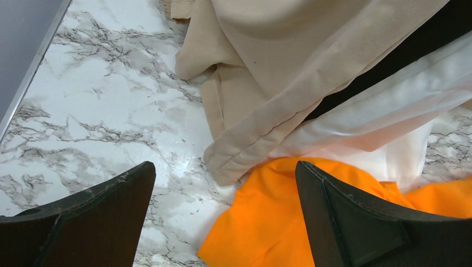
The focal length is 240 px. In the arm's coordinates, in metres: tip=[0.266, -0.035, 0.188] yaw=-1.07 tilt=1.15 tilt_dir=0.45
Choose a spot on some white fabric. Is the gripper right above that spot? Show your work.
White fabric: pixel (330, 137)
Where the gripper would land: (216, 187)
Error right in the image ≈ 0.088 m
Error up in the image ≈ 0.029 m
Image right, in the arm's axes = (cos(yaw), sin(yaw)) = (cos(-1.07), sin(-1.07)) = (0.480, -0.877)
Image up, in the arm's axes = (-sin(yaw), cos(yaw)) = (0.877, 0.480)
Move = error right × image right + error up × image up = 0.088 × (0.480, -0.877) + 0.029 × (0.877, 0.480) = (0.068, -0.063) m
Goal = tip + move = (0.266, -0.035) + (0.068, -0.063) = (0.334, -0.098) m
Length of the move = √(0.068² + (-0.063)²) = 0.093 m
Lined up (within 0.02 m)? 0.093 ≥ 0.02, so no
